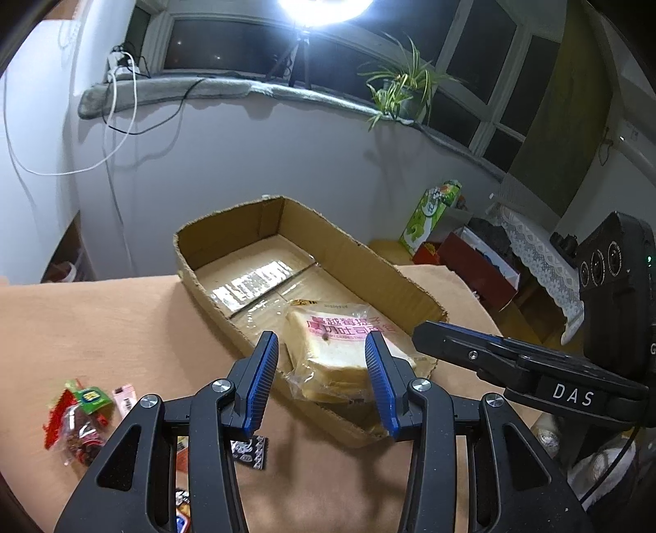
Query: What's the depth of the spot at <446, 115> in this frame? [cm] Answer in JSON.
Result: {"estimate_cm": 138.0}
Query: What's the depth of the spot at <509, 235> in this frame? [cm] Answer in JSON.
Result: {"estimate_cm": 95.8}
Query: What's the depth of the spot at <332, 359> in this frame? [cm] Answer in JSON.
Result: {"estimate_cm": 14.5}
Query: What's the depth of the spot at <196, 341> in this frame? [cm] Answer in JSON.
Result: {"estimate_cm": 20.7}
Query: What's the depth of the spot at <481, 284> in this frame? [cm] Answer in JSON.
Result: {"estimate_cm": 71.2}
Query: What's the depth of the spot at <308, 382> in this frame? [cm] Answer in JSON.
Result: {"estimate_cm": 13.6}
